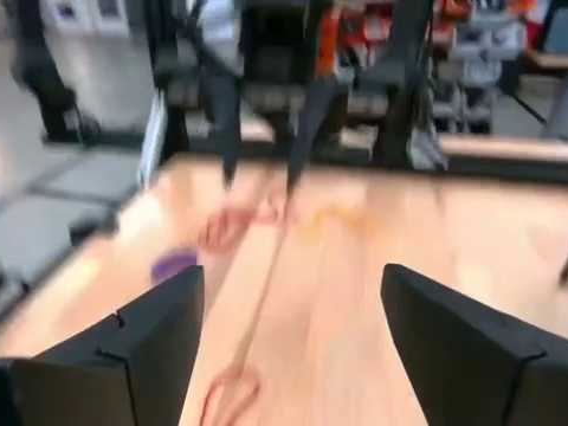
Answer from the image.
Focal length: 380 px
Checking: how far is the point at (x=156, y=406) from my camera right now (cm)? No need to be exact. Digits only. 7
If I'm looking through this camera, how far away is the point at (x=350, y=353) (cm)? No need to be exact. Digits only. 33
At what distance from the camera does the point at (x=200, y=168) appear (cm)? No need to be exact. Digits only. 63
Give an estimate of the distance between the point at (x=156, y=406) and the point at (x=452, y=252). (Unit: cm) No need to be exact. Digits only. 44
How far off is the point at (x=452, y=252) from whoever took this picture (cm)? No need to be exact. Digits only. 45
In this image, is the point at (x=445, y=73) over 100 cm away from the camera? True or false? True
